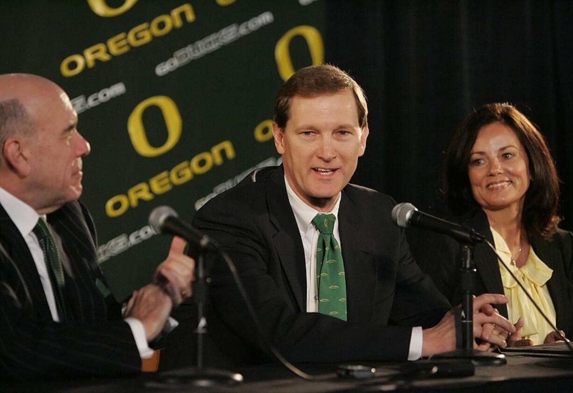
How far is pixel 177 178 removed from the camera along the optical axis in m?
9.41

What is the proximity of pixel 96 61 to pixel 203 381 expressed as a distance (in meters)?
5.39

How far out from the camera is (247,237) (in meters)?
5.90

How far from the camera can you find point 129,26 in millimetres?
9328

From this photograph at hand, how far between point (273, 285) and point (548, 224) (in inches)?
120

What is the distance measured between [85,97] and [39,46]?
345 mm

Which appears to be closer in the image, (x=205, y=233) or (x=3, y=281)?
(x=3, y=281)

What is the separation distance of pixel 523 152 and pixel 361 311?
8.18 feet

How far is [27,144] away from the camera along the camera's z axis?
16.0 ft

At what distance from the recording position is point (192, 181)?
31.0 feet

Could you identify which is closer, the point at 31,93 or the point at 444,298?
the point at 31,93

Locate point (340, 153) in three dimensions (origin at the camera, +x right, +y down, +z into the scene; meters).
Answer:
(0.19, -0.15, 6.19)

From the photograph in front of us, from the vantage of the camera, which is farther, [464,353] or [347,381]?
[464,353]

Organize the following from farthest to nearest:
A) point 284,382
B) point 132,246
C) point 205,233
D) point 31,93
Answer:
point 132,246
point 205,233
point 31,93
point 284,382

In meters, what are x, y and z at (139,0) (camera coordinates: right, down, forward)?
(-0.76, -1.02, 9.41)

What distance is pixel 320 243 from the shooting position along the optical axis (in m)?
6.14

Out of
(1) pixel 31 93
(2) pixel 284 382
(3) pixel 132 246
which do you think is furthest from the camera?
(3) pixel 132 246

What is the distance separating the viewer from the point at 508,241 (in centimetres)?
830

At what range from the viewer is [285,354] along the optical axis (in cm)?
526

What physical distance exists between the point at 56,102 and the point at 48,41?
416 centimetres

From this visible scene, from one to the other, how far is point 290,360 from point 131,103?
166 inches

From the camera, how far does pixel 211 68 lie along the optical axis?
9.49m

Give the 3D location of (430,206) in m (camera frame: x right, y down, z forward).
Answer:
(0.81, 0.05, 10.10)
